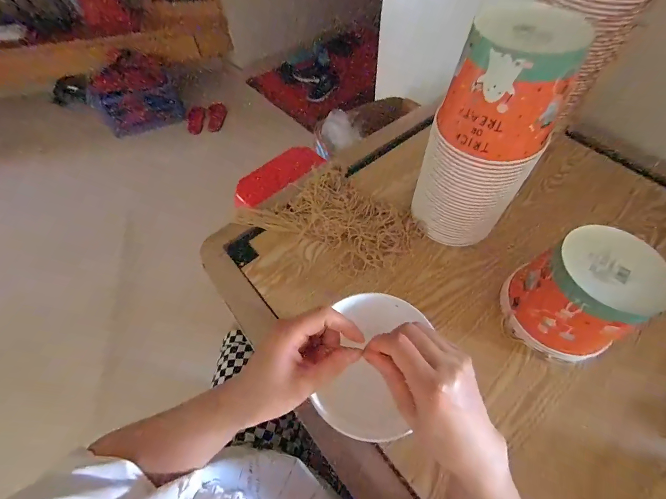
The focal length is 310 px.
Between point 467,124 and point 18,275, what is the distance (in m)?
0.713

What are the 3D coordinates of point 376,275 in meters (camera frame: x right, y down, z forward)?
(0.080, 0.046, 0.561)

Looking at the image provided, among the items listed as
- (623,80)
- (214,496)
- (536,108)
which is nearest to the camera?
(214,496)

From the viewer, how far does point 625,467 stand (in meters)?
0.409

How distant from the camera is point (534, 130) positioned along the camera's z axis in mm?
378

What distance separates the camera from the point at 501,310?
51.8cm

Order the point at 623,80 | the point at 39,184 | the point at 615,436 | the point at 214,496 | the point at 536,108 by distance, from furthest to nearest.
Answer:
the point at 623,80
the point at 39,184
the point at 615,436
the point at 536,108
the point at 214,496

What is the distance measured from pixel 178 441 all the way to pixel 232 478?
8.5 centimetres

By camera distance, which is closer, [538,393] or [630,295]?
[630,295]

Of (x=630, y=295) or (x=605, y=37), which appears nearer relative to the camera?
(x=630, y=295)

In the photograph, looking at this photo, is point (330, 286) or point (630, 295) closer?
point (630, 295)

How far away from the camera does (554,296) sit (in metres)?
0.419

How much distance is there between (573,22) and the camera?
13.65 inches

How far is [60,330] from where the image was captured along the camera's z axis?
60.2cm

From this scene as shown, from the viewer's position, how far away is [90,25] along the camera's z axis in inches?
17.59

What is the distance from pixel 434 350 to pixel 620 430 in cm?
41.8

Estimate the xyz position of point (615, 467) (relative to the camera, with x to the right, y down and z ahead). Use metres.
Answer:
(0.382, 0.293, 0.411)

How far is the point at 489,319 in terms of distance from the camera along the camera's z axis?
1.698 feet

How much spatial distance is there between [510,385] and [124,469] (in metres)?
0.484

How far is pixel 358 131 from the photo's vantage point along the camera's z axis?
3.834 ft

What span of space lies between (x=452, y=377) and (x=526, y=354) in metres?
0.346

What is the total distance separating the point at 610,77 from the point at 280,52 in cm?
92.4

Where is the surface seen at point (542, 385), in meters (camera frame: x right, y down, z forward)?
(0.322, 0.208, 0.471)
